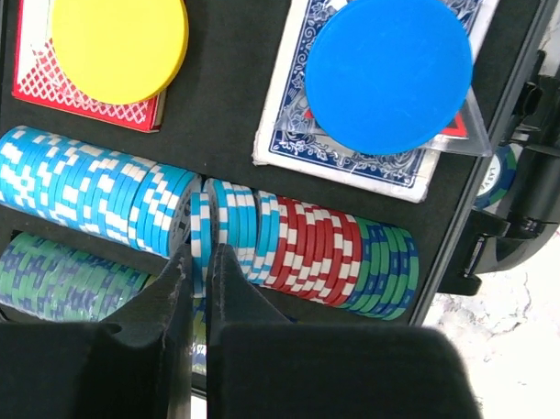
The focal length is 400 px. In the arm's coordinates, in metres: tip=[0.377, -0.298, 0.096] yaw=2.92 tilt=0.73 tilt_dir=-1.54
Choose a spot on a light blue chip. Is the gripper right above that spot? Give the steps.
Light blue chip: pixel (205, 226)
Where the gripper would land: (221, 237)
Gap right in the image ≈ 0.003 m
Gap up in the image ≈ 0.013 m
Image right, in the arm's axes = (cos(yaw), sin(yaw)) = (cos(2.92), sin(2.92)) = (-0.976, 0.220)
Image up, in the arm's axes = (-sin(yaw), cos(yaw)) = (-0.220, -0.976)
Move = gap right × image right + gap up × image up = 0.003 × (-0.976, 0.220) + 0.013 × (-0.220, -0.976) = (-0.006, -0.012) m
New position = tip + move = (0.377, -0.298) + (-0.006, -0.012) = (0.371, -0.310) m
Length of the move = √((-0.006)² + (-0.012)²) = 0.013 m
Lined up (within 0.02 m)? 0.013 < 0.02, so yes
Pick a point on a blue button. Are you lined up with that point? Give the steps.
Blue button: pixel (388, 71)
Where the gripper would land: (221, 237)
Gap right in the image ≈ 0.059 m
Gap up in the image ≈ 0.064 m
Image right, in the arm's axes = (cos(yaw), sin(yaw)) = (cos(2.92), sin(2.92)) = (-0.976, 0.220)
Image up, in the arm's axes = (-sin(yaw), cos(yaw)) = (-0.220, -0.976)
Move = gap right × image right + gap up × image up = 0.059 × (-0.976, 0.220) + 0.064 × (-0.220, -0.976) = (-0.072, -0.049) m
New position = tip + move = (0.377, -0.298) + (-0.072, -0.049) = (0.305, -0.347) m
Length of the move = √((-0.072)² + (-0.049)²) = 0.087 m
Lined up (within 0.02 m)? 0.087 ≥ 0.02, so no
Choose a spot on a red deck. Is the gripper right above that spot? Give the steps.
Red deck: pixel (40, 80)
Where the gripper would land: (221, 237)
Gap right in the image ≈ -0.073 m
Gap up in the image ≈ 0.066 m
Image right, in the arm's axes = (cos(yaw), sin(yaw)) = (cos(2.92), sin(2.92)) = (-0.976, 0.220)
Image up, in the arm's axes = (-sin(yaw), cos(yaw)) = (-0.220, -0.976)
Move = gap right × image right + gap up × image up = -0.073 × (-0.976, 0.220) + 0.066 × (-0.220, -0.976) = (0.057, -0.080) m
New position = tip + move = (0.377, -0.298) + (0.057, -0.080) = (0.434, -0.378) m
Length of the move = √(0.057² + (-0.080)²) = 0.098 m
Lined up (within 0.02 m)? 0.098 ≥ 0.02, so no
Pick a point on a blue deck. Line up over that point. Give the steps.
Blue deck: pixel (294, 136)
Where the gripper would land: (221, 237)
Gap right in the image ≈ 0.030 m
Gap up in the image ≈ 0.043 m
Image right, in the arm's axes = (cos(yaw), sin(yaw)) = (cos(2.92), sin(2.92)) = (-0.976, 0.220)
Image up, in the arm's axes = (-sin(yaw), cos(yaw)) = (-0.220, -0.976)
Move = gap right × image right + gap up × image up = 0.030 × (-0.976, 0.220) + 0.043 × (-0.220, -0.976) = (-0.039, -0.035) m
New position = tip + move = (0.377, -0.298) + (-0.039, -0.035) = (0.338, -0.333) m
Length of the move = √((-0.039)² + (-0.035)²) = 0.052 m
Lined up before moving (within 0.02 m)? 0.052 ≥ 0.02, so no
